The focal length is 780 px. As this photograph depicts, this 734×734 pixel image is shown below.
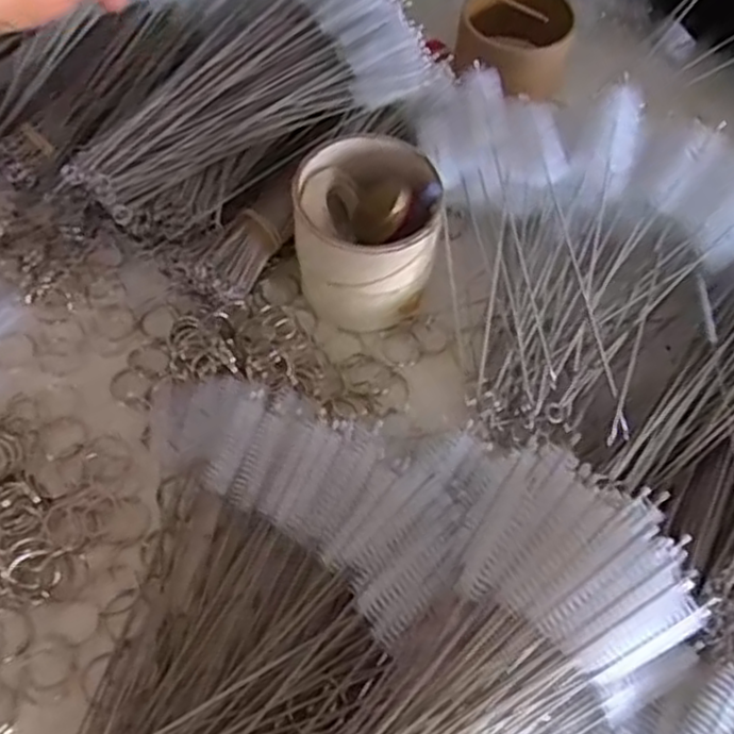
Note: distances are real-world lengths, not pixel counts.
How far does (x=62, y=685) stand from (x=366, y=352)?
23.2 centimetres

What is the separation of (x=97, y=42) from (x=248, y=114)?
132 mm

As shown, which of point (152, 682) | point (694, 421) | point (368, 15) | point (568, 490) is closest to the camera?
point (568, 490)

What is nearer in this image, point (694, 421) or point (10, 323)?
point (694, 421)

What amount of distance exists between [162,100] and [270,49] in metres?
0.070

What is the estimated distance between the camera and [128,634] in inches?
14.88

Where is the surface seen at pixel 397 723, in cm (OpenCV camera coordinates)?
(1.2, 13.7, 30.0)

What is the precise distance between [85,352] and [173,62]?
0.616 feet

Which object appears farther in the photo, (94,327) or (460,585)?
(94,327)

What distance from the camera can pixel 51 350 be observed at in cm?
45.2

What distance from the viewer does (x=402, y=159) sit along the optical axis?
1.450ft

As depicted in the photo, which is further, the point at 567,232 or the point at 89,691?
the point at 567,232

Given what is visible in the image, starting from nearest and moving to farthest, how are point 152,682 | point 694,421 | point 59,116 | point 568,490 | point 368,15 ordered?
point 568,490
point 152,682
point 694,421
point 368,15
point 59,116

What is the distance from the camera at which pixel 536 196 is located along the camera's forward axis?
0.453m

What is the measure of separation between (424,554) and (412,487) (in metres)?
0.031

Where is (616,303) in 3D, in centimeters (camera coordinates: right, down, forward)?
(14.0, -3.6, 44.1)

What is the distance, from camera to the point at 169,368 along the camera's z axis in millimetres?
443

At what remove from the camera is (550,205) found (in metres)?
0.452

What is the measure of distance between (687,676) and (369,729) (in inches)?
5.99

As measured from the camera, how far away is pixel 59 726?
14.15 inches

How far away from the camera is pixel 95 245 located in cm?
48.6

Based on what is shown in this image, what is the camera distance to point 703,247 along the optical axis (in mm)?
422

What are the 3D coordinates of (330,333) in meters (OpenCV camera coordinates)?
(-0.022, -0.020, 0.474)
